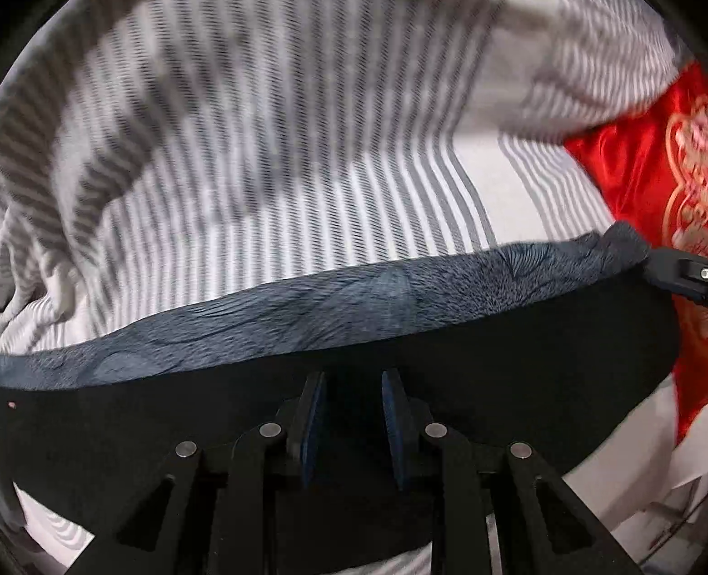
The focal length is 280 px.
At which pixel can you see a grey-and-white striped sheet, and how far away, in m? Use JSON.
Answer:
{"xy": [270, 176], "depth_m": 0.173}

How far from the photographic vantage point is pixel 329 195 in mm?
188

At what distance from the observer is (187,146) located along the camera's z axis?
14.3cm

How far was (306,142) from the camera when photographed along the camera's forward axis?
163mm

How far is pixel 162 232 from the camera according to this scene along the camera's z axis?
0.173m

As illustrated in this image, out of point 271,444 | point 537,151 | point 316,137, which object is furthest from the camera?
point 537,151

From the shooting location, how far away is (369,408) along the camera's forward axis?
13.6 centimetres

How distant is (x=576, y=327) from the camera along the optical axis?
14.3cm

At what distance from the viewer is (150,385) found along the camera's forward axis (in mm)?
143

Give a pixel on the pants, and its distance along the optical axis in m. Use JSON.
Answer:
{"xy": [351, 365], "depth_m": 0.143}

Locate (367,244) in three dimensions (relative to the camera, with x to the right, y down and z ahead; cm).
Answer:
(0.9, -2.8, 18.2)

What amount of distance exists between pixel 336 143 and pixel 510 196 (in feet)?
0.462

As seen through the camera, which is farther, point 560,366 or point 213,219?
point 213,219

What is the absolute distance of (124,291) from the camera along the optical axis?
0.563ft

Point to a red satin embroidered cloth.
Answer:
[647,176]

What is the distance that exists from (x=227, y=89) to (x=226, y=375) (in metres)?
0.165

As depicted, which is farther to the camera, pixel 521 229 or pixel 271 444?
pixel 521 229

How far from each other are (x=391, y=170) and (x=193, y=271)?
0.523 feet

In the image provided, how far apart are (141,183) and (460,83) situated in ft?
0.771

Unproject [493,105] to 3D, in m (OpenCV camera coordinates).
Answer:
(0.109, -0.144, 0.167)
